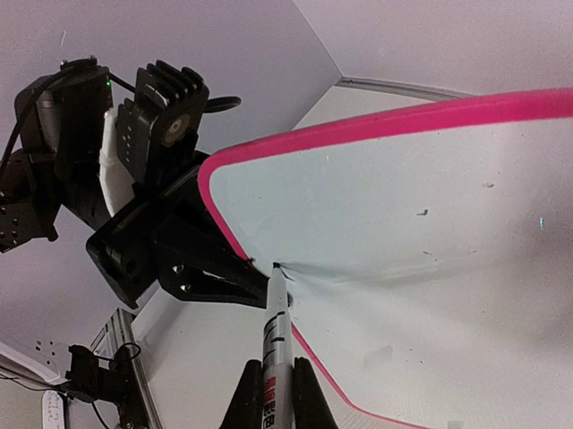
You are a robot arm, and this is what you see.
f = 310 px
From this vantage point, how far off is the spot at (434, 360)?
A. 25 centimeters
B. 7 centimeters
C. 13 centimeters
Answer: C.
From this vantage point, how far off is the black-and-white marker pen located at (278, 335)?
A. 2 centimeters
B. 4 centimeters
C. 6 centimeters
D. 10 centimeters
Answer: D.
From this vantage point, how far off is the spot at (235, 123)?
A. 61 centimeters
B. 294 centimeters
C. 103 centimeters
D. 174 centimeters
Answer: A.
